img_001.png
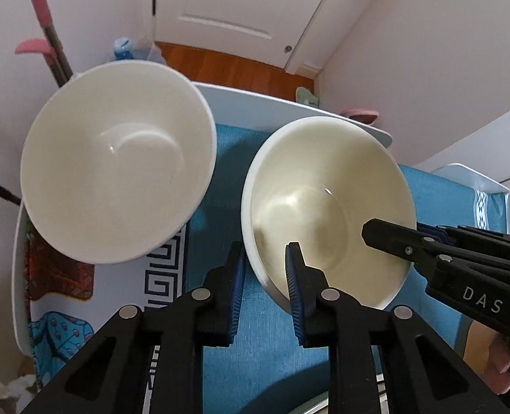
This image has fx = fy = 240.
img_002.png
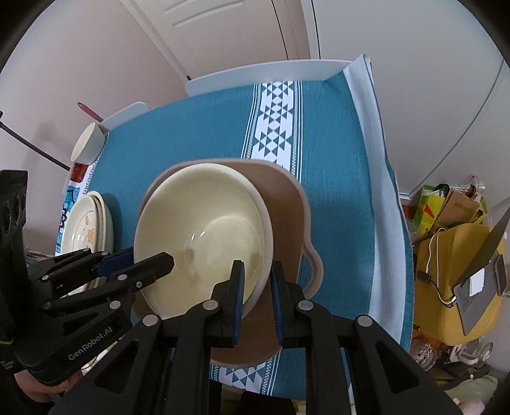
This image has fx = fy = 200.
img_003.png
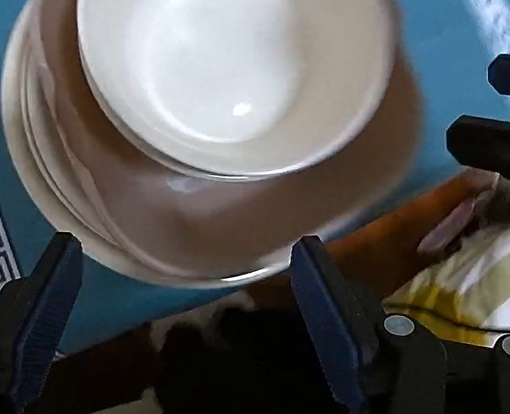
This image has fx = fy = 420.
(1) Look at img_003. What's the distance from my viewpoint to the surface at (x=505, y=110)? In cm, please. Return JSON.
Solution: {"result_cm": 30.8}
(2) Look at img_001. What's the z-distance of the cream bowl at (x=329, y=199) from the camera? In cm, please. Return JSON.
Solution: {"result_cm": 16.5}
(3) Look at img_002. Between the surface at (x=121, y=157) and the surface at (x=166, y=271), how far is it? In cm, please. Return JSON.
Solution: {"result_cm": 27.6}
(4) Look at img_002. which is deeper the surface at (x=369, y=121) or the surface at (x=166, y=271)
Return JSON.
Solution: {"result": "surface at (x=369, y=121)"}
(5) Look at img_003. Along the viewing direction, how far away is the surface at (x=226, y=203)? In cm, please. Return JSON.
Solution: {"result_cm": 20.8}
